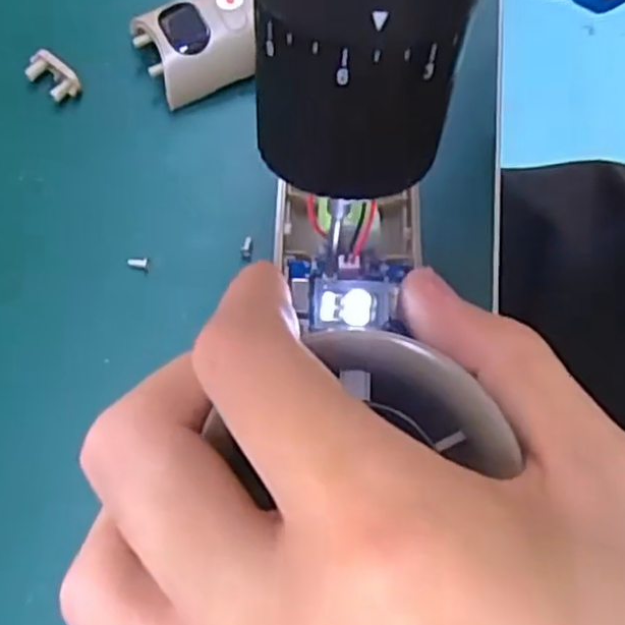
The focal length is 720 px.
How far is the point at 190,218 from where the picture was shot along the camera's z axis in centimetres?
20.8

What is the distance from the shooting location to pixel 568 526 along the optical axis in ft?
0.355

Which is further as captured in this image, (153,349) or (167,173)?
(167,173)

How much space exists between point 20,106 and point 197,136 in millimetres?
57

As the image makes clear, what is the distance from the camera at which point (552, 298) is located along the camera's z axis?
0.350 metres

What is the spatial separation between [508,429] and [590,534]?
0.085 feet

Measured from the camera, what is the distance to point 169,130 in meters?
0.220

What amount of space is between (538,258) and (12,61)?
24.4 cm

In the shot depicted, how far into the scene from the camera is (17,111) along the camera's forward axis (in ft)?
0.723

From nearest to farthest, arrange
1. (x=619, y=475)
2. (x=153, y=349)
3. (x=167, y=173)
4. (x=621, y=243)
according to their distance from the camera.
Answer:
(x=619, y=475), (x=153, y=349), (x=167, y=173), (x=621, y=243)

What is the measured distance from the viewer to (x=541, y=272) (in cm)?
35.0

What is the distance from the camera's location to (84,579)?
0.118 m

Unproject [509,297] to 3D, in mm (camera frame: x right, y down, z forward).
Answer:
(94, -7, 352)

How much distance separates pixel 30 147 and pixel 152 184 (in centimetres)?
4.0

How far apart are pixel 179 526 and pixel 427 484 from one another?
0.119ft

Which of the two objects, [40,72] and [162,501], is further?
[40,72]

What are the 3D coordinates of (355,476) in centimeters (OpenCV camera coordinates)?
(0.6, 2.2, 9.7)

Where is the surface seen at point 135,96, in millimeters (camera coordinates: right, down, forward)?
(-55, -67, 223)

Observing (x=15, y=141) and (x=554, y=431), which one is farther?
(x=15, y=141)

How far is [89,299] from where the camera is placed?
0.643 feet

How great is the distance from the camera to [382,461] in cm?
9.9

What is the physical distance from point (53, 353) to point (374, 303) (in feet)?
0.299

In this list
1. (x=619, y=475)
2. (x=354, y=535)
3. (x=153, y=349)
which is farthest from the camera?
(x=153, y=349)
